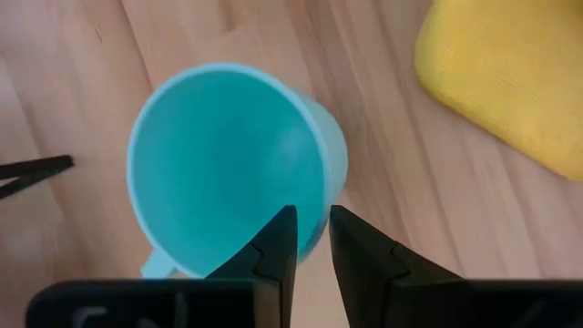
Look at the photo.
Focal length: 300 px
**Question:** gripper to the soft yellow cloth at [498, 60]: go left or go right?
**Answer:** Right

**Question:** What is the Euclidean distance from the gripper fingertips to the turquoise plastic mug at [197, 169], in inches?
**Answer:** Roughly 2.8 in

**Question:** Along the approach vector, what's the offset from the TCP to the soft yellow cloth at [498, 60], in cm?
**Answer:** Roughly 6.2 cm

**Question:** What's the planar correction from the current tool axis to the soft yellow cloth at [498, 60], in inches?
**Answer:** Right: 3.7 in / up: 2.1 in

